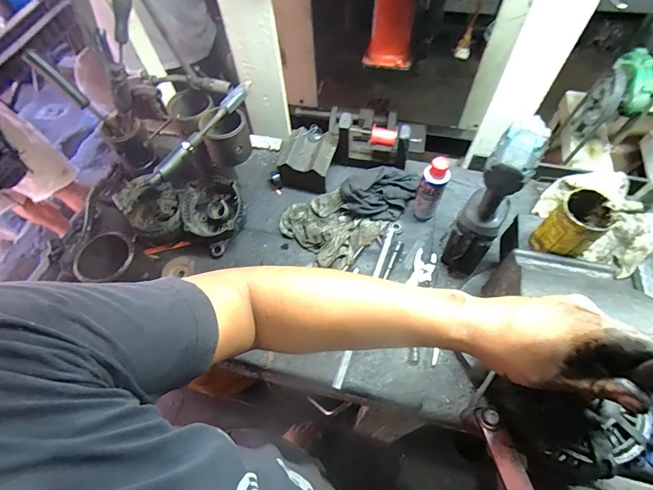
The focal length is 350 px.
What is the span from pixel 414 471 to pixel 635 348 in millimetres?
1222

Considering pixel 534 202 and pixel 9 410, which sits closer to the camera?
pixel 9 410

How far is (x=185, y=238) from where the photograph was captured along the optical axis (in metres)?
0.79

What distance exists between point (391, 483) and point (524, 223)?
1.09 metres

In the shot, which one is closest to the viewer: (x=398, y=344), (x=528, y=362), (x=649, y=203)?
(x=528, y=362)

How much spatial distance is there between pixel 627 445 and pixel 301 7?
1157 mm

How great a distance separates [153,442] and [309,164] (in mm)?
668

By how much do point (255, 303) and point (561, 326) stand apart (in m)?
0.27

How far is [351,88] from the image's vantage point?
1.61 m

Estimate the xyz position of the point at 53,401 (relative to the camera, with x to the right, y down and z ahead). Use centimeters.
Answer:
(-14.9, 8.5, 19.2)

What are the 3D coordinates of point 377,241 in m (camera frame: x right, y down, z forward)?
(0.114, -0.008, 0.790)

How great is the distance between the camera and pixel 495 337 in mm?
301

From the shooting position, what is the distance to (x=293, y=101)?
4.336 feet

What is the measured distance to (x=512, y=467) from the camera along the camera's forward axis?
12.47 inches

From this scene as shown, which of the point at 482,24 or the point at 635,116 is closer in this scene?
the point at 635,116

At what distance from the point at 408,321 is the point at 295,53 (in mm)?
1093

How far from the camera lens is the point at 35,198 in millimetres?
1286

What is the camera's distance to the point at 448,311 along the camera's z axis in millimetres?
330

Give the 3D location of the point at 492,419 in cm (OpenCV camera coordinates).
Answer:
(15.7, 16.5, 33.3)

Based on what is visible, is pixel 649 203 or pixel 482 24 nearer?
pixel 649 203

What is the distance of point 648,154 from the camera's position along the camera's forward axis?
1.15 meters

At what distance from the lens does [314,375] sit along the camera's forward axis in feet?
2.19

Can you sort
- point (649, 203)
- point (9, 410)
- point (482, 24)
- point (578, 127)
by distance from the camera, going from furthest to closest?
point (482, 24) → point (578, 127) → point (649, 203) → point (9, 410)
